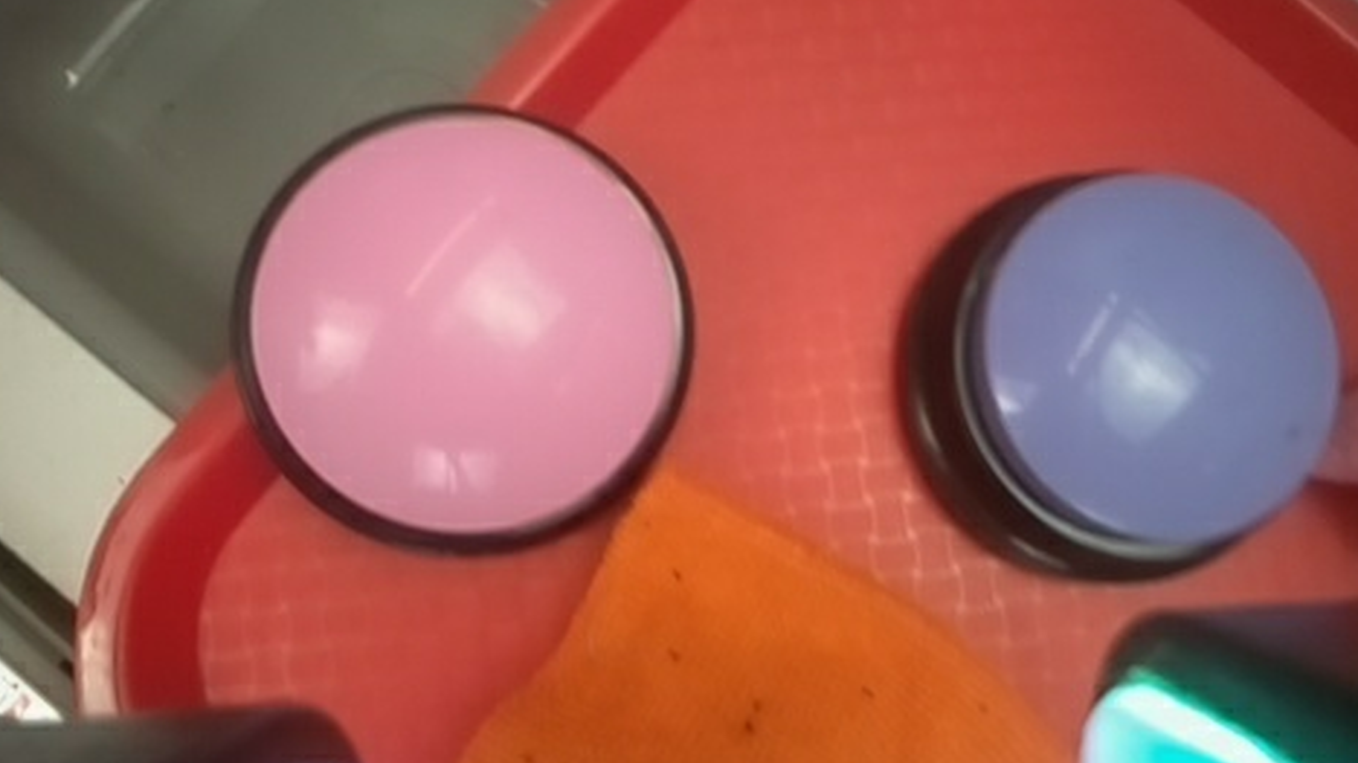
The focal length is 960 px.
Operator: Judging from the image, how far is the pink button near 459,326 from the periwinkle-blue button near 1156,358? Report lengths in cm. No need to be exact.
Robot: 13 centimeters
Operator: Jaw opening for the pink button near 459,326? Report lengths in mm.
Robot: 78 millimeters
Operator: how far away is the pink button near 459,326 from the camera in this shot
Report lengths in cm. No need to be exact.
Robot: 16 centimeters
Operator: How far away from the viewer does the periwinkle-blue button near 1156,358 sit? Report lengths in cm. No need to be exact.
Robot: 18 centimeters
